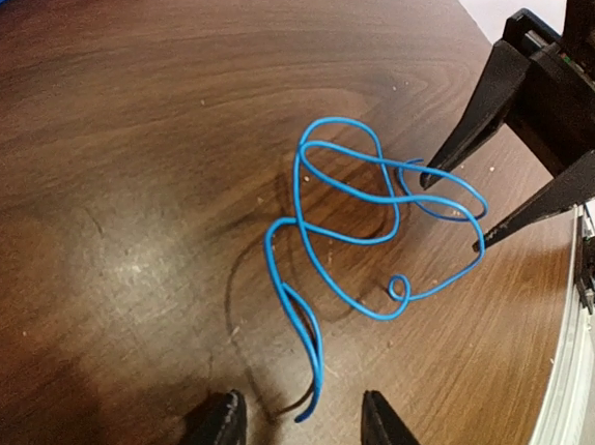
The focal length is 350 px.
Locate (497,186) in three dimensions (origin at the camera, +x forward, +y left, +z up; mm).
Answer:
(262, -169, 31)

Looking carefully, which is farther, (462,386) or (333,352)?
(462,386)

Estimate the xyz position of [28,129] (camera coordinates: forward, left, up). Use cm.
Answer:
(8.6, 8.6, 3.0)

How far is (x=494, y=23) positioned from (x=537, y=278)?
1.604 feet

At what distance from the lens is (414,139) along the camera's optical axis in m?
0.20

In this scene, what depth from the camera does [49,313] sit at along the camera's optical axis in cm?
7.7

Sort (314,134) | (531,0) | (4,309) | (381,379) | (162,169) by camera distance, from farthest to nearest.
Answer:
(531,0), (314,134), (381,379), (162,169), (4,309)

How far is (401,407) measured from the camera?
13.1cm

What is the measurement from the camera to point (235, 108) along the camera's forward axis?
5.33 inches

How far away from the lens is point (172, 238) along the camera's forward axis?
0.342ft

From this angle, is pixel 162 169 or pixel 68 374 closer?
pixel 68 374

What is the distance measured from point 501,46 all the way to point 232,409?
178 millimetres

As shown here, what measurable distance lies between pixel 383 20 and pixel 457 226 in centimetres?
18.0

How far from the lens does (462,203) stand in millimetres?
214

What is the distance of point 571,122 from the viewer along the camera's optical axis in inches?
4.79

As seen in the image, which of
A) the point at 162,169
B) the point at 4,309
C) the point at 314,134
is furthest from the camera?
the point at 314,134

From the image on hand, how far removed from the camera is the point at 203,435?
0.216 feet

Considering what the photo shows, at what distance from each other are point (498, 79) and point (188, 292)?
0.15 metres

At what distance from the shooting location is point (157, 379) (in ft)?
0.29

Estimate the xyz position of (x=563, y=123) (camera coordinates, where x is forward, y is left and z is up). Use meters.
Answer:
(0.129, -0.127, 0.048)

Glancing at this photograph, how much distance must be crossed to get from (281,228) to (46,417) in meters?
0.10

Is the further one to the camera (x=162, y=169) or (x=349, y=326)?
(x=349, y=326)

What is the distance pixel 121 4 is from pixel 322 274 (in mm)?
143
